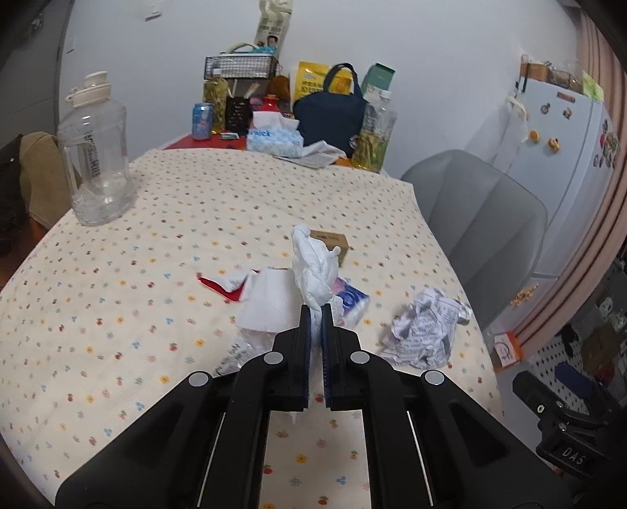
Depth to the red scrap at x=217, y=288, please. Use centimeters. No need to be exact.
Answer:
The depth of the red scrap at x=217, y=288 is 23 cm.
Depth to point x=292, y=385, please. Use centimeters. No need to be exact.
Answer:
The depth of point x=292, y=385 is 7 cm.
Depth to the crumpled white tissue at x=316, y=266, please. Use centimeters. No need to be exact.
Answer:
The depth of the crumpled white tissue at x=316, y=266 is 12 cm.
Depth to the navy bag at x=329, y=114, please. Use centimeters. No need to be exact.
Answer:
The depth of the navy bag at x=329, y=114 is 59 cm.
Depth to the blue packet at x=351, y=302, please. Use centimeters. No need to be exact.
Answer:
The depth of the blue packet at x=351, y=302 is 22 cm.
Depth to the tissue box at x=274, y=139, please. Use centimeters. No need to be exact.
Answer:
The depth of the tissue box at x=274, y=139 is 53 cm.
